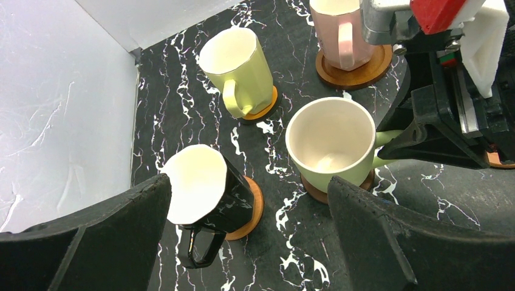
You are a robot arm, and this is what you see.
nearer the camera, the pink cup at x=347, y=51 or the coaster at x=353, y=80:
the pink cup
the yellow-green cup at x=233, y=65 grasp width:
76 mm
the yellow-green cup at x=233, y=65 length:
124 mm
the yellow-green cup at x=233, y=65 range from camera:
338 mm
